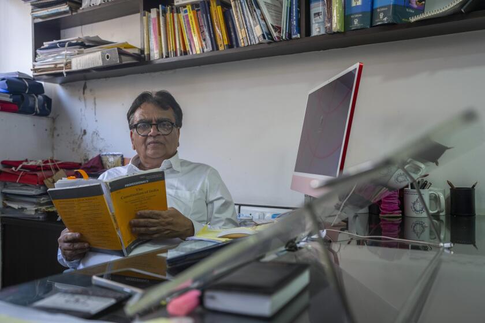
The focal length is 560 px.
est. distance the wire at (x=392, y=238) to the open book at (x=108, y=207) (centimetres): 76
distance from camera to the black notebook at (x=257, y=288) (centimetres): 85
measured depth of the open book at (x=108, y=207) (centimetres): 151
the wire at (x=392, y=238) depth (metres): 1.48
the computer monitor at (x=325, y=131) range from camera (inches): 61
